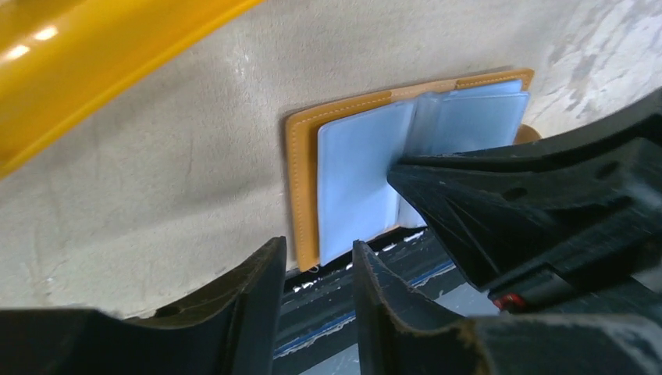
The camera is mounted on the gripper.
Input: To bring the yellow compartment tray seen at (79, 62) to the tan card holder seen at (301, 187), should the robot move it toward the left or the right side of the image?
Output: right
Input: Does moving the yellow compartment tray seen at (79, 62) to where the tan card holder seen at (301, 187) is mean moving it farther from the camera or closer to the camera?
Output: farther
